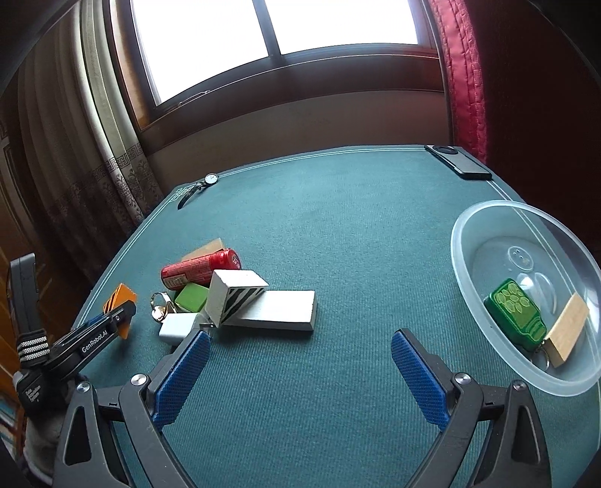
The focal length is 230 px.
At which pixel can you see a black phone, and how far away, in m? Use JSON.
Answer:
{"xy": [458, 161], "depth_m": 0.330}

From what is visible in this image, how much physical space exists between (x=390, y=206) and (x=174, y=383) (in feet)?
0.94

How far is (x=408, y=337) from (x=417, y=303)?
0.09 meters

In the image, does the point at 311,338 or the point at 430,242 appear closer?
the point at 311,338

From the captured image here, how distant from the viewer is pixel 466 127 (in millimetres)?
360

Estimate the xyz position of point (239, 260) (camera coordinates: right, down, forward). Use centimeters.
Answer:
(-6.8, -0.4, 24.4)

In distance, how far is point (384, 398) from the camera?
0.13 metres

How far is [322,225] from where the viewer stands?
0.888 ft

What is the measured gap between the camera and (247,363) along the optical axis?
0.17 m

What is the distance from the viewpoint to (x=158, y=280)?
0.892ft

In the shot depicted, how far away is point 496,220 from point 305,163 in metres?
0.36

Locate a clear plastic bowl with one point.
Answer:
(466, 225)

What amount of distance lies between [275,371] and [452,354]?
13.4cm

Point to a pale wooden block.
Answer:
(567, 330)

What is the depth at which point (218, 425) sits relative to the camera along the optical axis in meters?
0.13

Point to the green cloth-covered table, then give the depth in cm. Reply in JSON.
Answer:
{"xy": [338, 210], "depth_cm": 28.7}

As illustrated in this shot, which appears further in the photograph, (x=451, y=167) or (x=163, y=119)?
(x=163, y=119)

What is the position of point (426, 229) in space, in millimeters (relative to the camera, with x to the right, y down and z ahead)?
(139, -39, 231)

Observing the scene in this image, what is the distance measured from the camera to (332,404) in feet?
0.44

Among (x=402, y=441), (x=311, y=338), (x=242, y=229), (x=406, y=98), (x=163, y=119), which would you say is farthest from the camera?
(x=163, y=119)

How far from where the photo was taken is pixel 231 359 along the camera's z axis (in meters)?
0.17

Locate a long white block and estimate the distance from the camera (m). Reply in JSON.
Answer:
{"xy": [278, 307], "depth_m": 0.183}

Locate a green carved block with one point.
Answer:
[515, 311]
